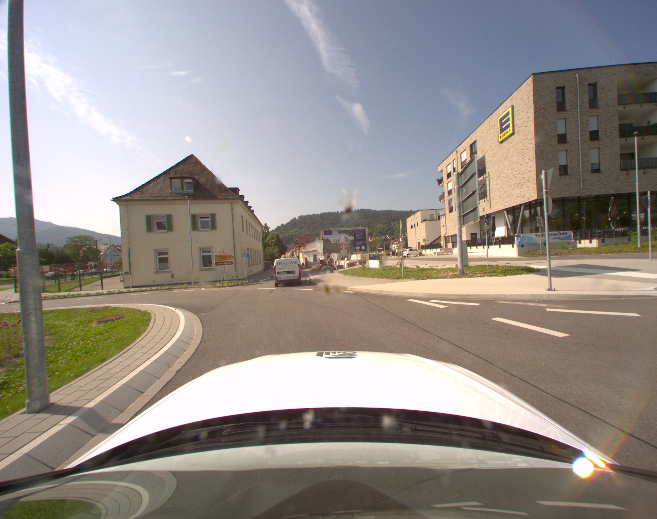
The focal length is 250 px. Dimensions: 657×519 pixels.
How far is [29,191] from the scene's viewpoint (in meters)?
2.39

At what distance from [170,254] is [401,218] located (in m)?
23.3

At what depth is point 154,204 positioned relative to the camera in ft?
81.1

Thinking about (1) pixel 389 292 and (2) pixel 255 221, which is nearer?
(1) pixel 389 292

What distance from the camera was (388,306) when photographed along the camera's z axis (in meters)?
7.62

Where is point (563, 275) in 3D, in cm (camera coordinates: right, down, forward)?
(999, 74, 1064)

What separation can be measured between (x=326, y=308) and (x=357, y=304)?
42.3 inches

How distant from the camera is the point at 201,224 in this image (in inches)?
1211

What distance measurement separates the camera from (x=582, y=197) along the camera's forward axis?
84.3 ft

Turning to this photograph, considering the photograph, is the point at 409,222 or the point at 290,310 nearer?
the point at 290,310

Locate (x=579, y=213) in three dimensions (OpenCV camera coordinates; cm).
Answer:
(2611, -465, 2603)

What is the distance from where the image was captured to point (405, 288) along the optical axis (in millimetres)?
9977

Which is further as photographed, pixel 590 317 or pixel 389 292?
pixel 389 292

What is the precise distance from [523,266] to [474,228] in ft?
92.6

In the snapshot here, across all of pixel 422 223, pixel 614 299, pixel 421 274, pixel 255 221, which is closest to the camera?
pixel 614 299

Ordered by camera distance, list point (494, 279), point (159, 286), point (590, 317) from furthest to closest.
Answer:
point (159, 286) > point (494, 279) > point (590, 317)

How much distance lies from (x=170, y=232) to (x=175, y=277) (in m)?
4.53

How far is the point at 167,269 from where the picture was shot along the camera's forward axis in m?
27.8

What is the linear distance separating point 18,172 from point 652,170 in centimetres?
4019

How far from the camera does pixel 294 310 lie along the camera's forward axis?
24.1 feet

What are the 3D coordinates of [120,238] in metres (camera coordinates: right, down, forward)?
(-20.95, -1.93, 24.23)

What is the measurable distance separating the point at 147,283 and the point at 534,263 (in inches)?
1277

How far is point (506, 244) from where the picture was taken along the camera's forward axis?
24.3 meters
